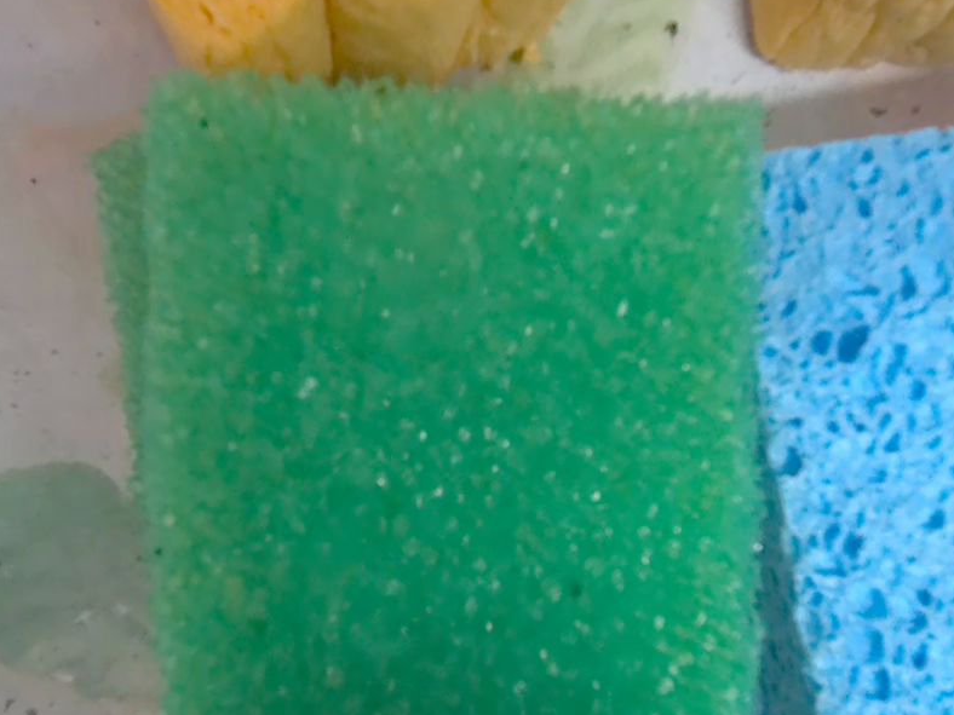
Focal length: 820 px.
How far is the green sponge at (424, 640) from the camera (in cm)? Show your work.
Real size ≈ 6.3 cm
Edge pixels: (160, 640), (753, 642)
Size in the image = √((753 - 160)² + (642 - 640)²) = 593 px
Depth = focal length × real size / size in the image = 820 × 6.3 / 593 = 8.7 cm
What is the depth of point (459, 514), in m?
0.086
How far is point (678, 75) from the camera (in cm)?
13.4
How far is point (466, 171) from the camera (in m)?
0.087
